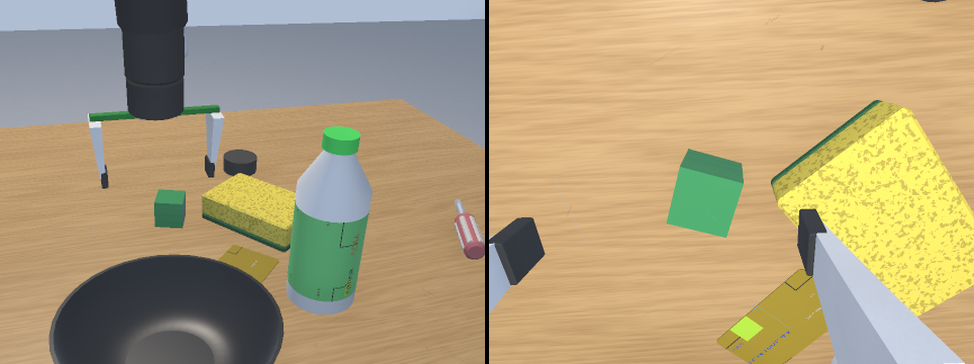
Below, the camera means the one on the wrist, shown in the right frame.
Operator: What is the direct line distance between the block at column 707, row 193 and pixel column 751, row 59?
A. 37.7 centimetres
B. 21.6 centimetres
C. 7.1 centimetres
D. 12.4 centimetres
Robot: C
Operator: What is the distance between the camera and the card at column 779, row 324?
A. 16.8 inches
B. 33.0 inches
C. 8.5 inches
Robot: C
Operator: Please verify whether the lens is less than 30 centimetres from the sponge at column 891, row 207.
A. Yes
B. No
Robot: A
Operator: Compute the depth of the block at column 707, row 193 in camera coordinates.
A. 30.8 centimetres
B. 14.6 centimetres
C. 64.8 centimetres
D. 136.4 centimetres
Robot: B
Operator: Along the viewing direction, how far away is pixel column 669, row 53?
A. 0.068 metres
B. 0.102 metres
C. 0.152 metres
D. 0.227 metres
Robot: C
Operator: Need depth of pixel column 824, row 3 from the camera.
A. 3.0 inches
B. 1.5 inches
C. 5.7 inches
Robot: C
